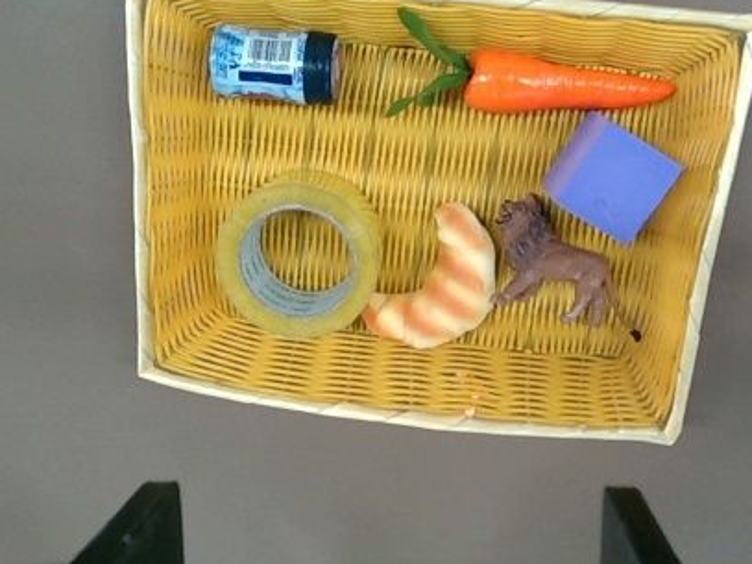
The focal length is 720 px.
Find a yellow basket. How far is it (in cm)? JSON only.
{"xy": [529, 374], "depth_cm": 53.7}
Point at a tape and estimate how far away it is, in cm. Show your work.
Position in the image: (283, 309)
Edges: (246, 198), (359, 311)
Size in pixels = √((359 - 246)² + (311 - 198)²) = 160 px
True size ≈ 10.8 cm
Depth = focal length × true size / size in pixels = 720 × 10.8 / 160 = 48.6 cm
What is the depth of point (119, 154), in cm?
53.0
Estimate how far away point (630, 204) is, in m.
0.457
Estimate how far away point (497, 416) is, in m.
0.507
